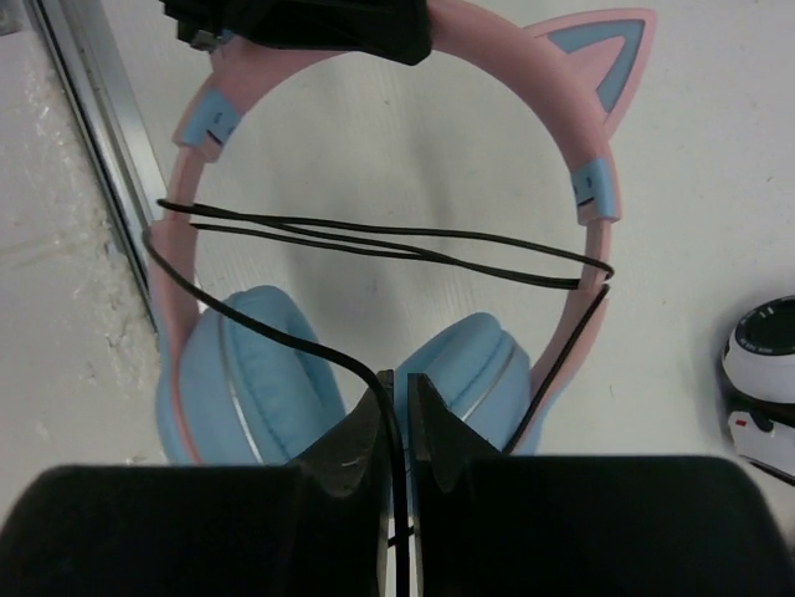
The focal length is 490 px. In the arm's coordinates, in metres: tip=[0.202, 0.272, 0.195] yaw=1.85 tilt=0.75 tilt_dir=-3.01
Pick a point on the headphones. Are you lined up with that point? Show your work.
Headphones: at (244, 398)
Where the gripper would land if it went straight down: (360, 305)
Gap right in the picture ≈ -0.048 m
Gap up in the picture ≈ -0.009 m
Picture right, in the arm's axes = (cos(yaw), sin(yaw)) = (cos(1.85), sin(1.85)) = (-0.276, 0.961)
Picture up, in the arm's axes = (-sin(yaw), cos(yaw)) = (-0.961, -0.276)
Move = gap right × picture right + gap up × picture up = -0.048 × (-0.276, 0.961) + (-0.009) × (-0.961, -0.276) = (0.022, -0.044) m
Goal = tip + move = (0.202, 0.272) + (0.022, -0.044) = (0.224, 0.228) m
Distance to move = √(0.022² + (-0.044)²) = 0.049 m
Lined up (within 0.02 m)? 0.049 ≥ 0.02, so no
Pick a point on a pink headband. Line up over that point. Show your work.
Pink headband: at (555, 81)
Where the gripper would land if it went straight down: (360, 305)
Gap right in the picture ≈ 0.064 m
Gap up in the picture ≈ 0.101 m
Picture right, in the arm's axes = (cos(yaw), sin(yaw)) = (cos(1.85), sin(1.85)) = (-0.276, 0.961)
Picture up, in the arm's axes = (-sin(yaw), cos(yaw)) = (-0.961, -0.276)
Move = gap right × picture right + gap up × picture up = 0.064 × (-0.276, 0.961) + 0.101 × (-0.961, -0.276) = (-0.115, 0.034) m
Goal = tip + move = (0.202, 0.272) + (-0.115, 0.034) = (0.087, 0.306) m
Distance to move = √((-0.115)² + 0.034²) = 0.120 m
Lined up already (within 0.02 m)? 0.120 ≥ 0.02, so no
